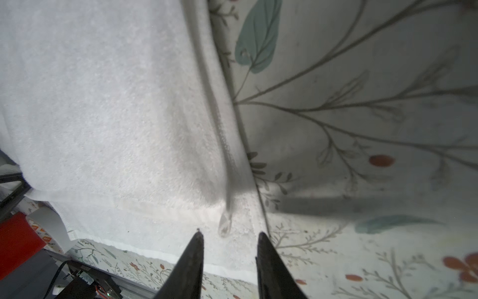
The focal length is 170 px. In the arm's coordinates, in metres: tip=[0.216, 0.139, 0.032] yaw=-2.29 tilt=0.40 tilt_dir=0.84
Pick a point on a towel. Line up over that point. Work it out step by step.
Towel: at (103, 103)
Where the gripper would land: (243, 209)
Offset right in the picture: about -0.092 m
Offset up in the picture: about 0.061 m
Picture right, in the arm's axes = (cos(yaw), sin(yaw)) = (cos(-2.29), sin(-2.29)) = (-0.659, -0.752)
Picture up, in the arm's axes = (-sin(yaw), cos(yaw)) = (0.752, -0.659)
Move = offset right * picture right + offset up * picture up = -0.092 * (-0.659, -0.752) + 0.061 * (0.752, -0.659) = (0.106, 0.029) m
Goal = tip + move = (0.216, 0.139) + (0.106, 0.029) = (0.322, 0.168) m
Distance to move = sqrt(0.106^2 + 0.029^2) = 0.110 m
Lined up before the move (within 0.02 m)? 0.110 >= 0.02, so no
